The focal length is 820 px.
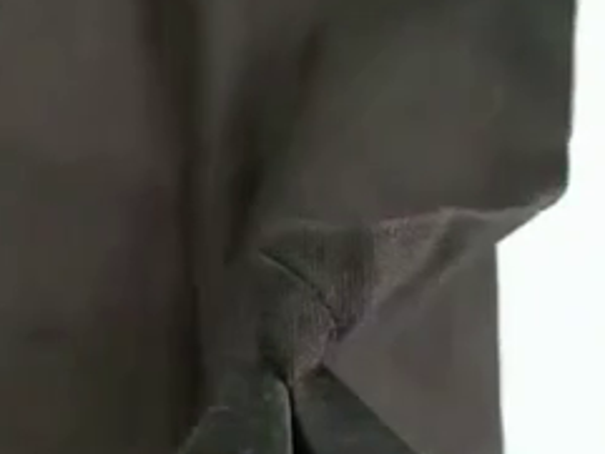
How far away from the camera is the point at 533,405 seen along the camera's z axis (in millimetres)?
302

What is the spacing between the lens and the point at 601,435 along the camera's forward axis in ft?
1.083

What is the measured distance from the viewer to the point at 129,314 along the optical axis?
18.0cm

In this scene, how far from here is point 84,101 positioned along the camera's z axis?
0.184 m

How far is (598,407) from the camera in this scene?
13.07 inches

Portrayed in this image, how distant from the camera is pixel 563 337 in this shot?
1.065 feet

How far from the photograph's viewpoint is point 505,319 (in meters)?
0.298

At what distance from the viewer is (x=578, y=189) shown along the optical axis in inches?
13.82

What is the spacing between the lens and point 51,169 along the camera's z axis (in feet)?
0.584
